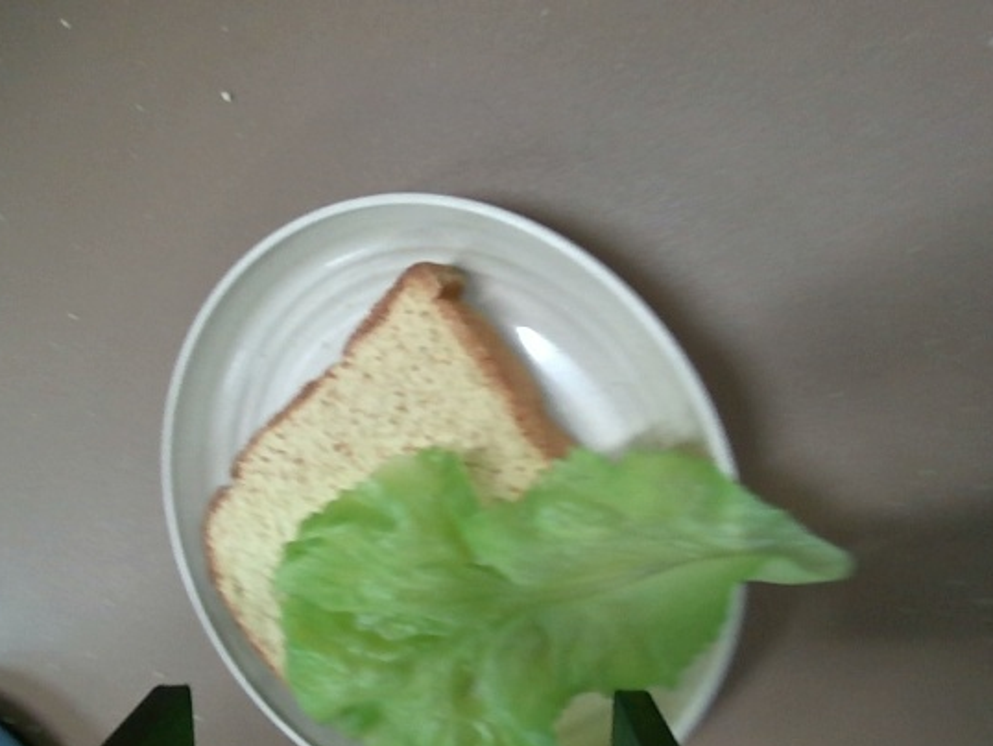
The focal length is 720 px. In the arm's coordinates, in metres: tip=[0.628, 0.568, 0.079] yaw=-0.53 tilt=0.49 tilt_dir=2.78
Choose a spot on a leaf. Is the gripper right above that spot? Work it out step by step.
Leaf: at (508, 630)
Spot straight below the gripper: (487, 631)
Gap right in the picture ≈ 0.007 m
Gap up in the picture ≈ 0.002 m
Picture right, in the arm's axes = (cos(yaw), sin(yaw)) = (cos(-0.53), sin(-0.53)) = (0.863, -0.506)
Picture up, in the arm's axes = (-sin(yaw), cos(yaw)) = (0.506, 0.863)
Move = gap right * picture right + gap up * picture up = 0.007 * (0.863, -0.506) + 0.002 * (0.506, 0.863) = (0.007, -0.002) m
Goal = tip + move = (0.628, 0.568) + (0.007, -0.002) = (0.635, 0.566) m
Distance to move = sqrt(0.007^2 + (-0.002)^2) = 0.007 m
Lined up (within 0.02 m)? 0.007 < 0.02, so yes
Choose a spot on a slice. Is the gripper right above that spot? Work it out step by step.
Slice: at (362, 453)
Spot straight below the gripper: (487, 631)
Gap right in the picture ≈ -0.048 m
Gap up in the picture ≈ 0.045 m
Picture right, in the arm's axes = (cos(yaw), sin(yaw)) = (cos(-0.53), sin(-0.53)) = (0.863, -0.506)
Picture up, in the arm's axes = (-sin(yaw), cos(yaw)) = (0.506, 0.863)
Move = gap right * picture right + gap up * picture up = -0.048 * (0.863, -0.506) + 0.045 * (0.506, 0.863) = (-0.019, 0.063) m
Goal = tip + move = (0.628, 0.568) + (-0.019, 0.063) = (0.609, 0.631) m
Distance to move = sqrt((-0.019)^2 + 0.063^2) = 0.066 m
Lined up (within 0.02 m)? 0.066 >= 0.02, so no
